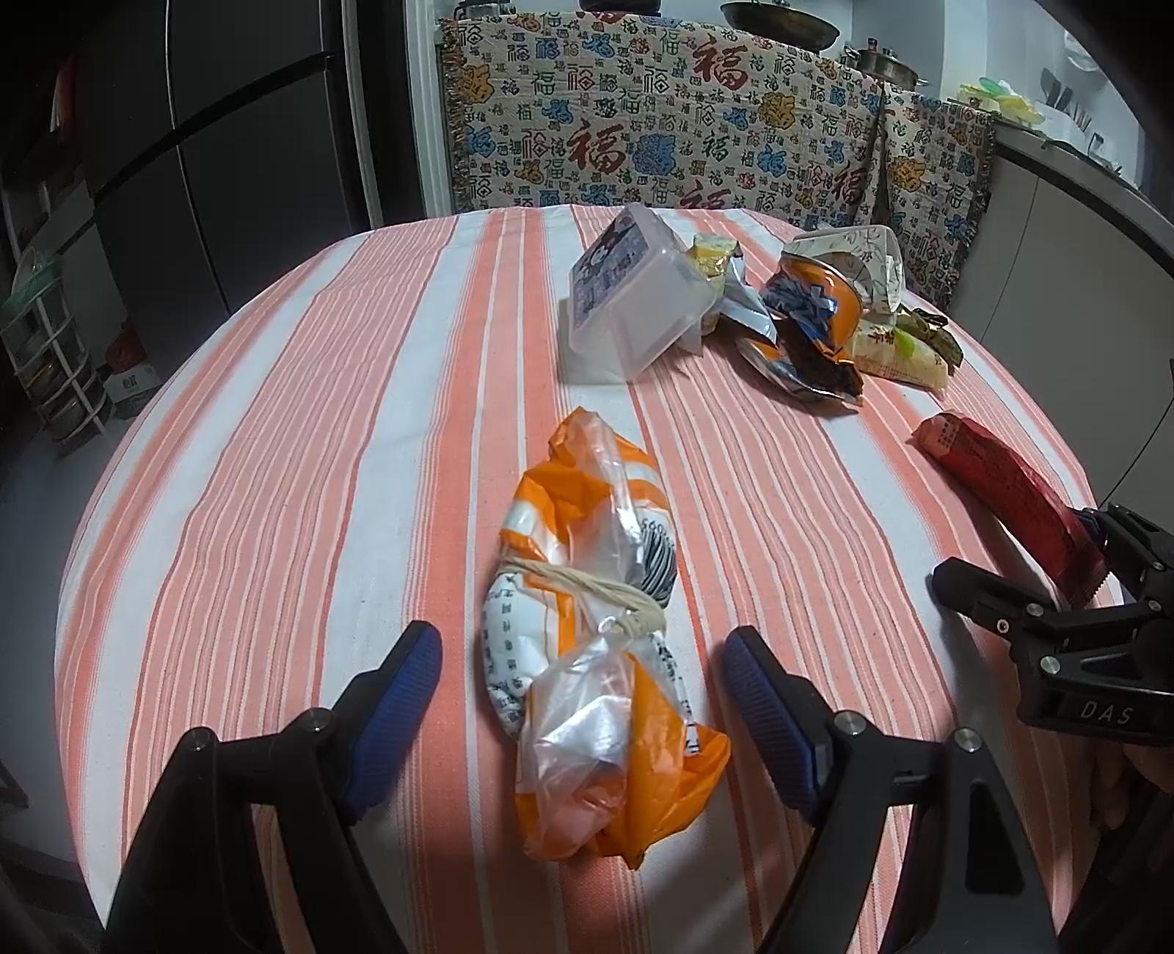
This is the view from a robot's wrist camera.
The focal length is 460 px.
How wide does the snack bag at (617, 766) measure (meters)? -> About 0.046 m across.
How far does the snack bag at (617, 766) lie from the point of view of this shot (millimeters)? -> The depth is 77 mm.
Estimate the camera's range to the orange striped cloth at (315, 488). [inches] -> The camera is 6.3 in from the orange striped cloth at (315, 488).
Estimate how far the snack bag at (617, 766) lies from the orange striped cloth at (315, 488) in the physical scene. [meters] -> About 0.151 m.
